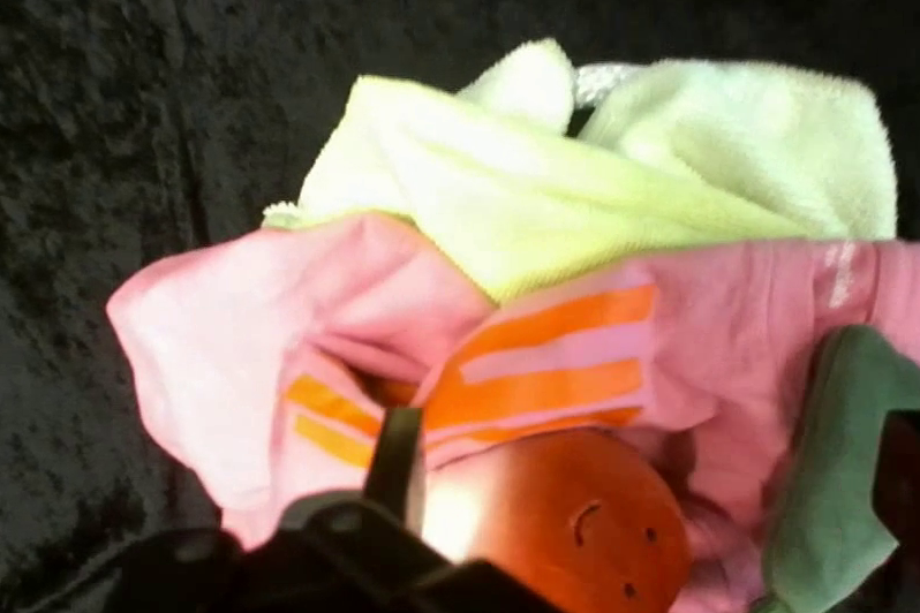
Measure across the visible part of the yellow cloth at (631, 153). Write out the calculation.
Real size ≈ 20.4 cm
Edge pixels: (265, 215), (878, 112)
Apparent size = √((878 − 265)² + (215 − 112)²) = 622 px
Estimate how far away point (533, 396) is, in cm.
21.2
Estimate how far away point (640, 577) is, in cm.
20.7
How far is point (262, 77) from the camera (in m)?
0.31
